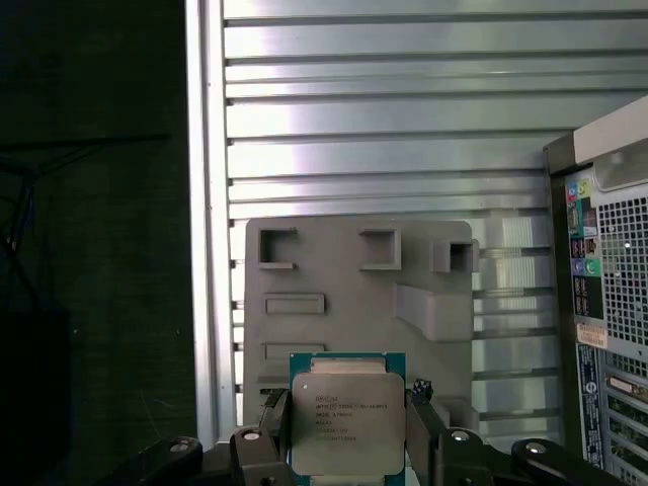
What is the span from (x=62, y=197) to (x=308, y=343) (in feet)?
3.836

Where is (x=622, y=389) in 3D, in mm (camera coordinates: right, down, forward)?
(260, 122, 344)

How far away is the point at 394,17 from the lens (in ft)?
1.306

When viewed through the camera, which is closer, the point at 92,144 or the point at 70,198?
the point at 92,144

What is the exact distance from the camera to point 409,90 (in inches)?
15.63

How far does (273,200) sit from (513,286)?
25.1 cm

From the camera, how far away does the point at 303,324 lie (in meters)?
0.381

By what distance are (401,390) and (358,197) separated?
0.264 metres

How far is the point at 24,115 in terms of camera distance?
1218mm

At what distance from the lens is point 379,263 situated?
38.3 cm

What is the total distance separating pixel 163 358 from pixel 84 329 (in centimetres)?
25.7

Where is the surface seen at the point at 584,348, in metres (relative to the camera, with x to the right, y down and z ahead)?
(0.247, 0.095, 0.375)

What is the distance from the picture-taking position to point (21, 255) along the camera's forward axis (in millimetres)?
1206

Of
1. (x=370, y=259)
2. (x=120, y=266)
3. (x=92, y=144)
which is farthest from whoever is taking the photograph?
(x=120, y=266)

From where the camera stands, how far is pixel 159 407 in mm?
1196

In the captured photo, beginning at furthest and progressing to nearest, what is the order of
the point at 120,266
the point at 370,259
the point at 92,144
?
1. the point at 120,266
2. the point at 92,144
3. the point at 370,259

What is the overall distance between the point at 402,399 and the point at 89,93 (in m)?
1.410

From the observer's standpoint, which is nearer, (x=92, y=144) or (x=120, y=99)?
(x=92, y=144)

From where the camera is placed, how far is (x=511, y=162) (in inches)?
15.65

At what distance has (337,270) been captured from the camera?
0.384 metres

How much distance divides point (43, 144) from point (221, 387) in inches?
36.47

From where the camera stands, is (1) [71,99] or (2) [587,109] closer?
(2) [587,109]

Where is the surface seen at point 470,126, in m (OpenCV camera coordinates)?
(0.147, -0.122, 0.397)
